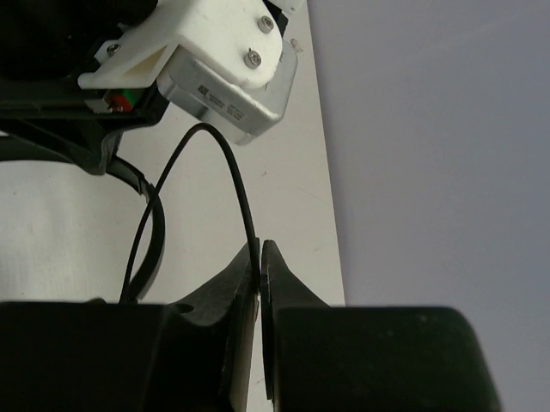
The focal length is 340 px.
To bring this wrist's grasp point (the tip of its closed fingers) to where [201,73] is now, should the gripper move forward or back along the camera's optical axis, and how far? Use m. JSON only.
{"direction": "back", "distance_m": 0.045}

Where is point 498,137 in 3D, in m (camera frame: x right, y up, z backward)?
(0.307, 0.101, -0.457)

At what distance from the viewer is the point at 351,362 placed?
0.032 m

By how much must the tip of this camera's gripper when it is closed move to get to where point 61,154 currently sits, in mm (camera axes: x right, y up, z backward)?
(-125, 52, -55)

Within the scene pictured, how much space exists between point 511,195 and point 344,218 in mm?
276

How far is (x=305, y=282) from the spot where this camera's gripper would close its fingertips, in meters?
0.448

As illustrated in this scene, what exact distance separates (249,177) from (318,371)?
1.617 ft

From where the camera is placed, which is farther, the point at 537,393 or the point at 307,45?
the point at 307,45

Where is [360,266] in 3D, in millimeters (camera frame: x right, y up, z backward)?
(161, -105, -635)

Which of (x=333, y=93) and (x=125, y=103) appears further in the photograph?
(x=333, y=93)

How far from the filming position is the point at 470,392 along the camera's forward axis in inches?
1.21

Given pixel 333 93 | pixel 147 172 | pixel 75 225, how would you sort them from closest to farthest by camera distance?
pixel 75 225 → pixel 147 172 → pixel 333 93

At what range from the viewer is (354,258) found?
64.3cm

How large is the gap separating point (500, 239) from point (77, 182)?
1.779 feet

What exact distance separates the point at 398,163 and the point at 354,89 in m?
0.161

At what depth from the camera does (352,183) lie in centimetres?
63.2

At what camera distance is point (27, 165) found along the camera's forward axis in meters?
0.328

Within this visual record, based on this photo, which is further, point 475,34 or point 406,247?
point 406,247

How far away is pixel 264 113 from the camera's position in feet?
0.371

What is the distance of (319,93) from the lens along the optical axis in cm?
66.3

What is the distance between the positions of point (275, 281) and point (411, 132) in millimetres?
520

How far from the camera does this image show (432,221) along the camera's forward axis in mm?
531

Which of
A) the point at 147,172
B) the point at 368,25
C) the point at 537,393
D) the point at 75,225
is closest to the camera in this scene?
the point at 75,225

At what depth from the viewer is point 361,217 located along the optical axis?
0.625m

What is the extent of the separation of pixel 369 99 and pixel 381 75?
0.135 feet

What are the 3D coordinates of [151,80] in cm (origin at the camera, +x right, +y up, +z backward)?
(-4.2, 4.5, -11.4)

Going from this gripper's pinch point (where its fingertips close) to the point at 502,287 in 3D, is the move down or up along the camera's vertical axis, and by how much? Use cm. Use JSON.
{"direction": "down", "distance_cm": 9.1}
